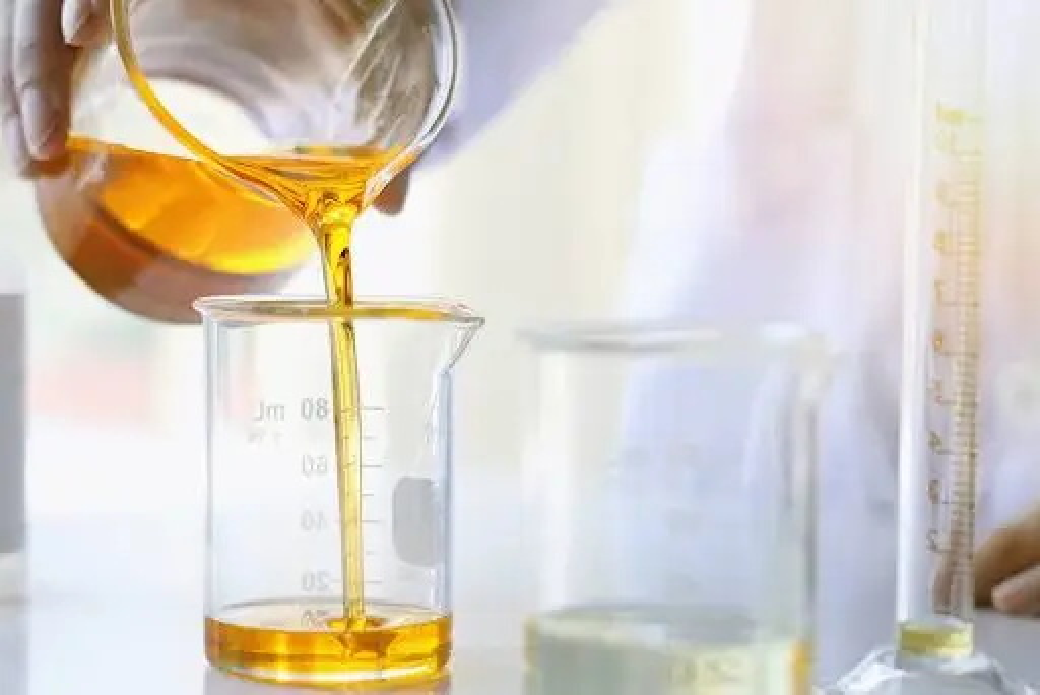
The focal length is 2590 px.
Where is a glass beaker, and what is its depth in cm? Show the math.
Position in the image: (326, 504)
Opposite edges: (326, 683), (330, 305)
Apparent size = sqrt((330 - 326)**2 + (683 - 305)**2) = 378 px
True size ~ 7.2 cm
Distance from the camera = focal length * true size / apparent size = 2590 * 7.2 / 378 = 49.3 cm
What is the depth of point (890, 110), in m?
0.585
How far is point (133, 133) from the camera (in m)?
0.581
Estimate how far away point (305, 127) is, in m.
0.555
